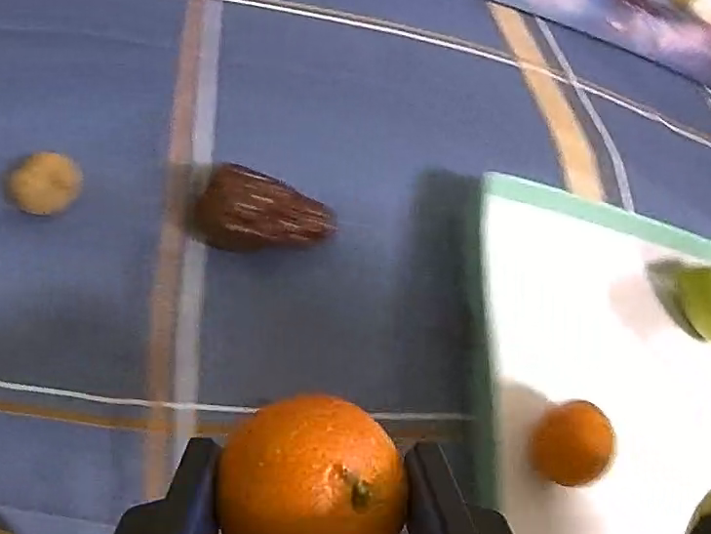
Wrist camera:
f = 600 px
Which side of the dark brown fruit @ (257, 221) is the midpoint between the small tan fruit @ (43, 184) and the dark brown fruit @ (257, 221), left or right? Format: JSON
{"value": "left"}
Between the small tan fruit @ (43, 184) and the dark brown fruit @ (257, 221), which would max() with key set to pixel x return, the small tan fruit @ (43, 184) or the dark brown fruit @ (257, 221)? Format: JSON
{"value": "the dark brown fruit"}
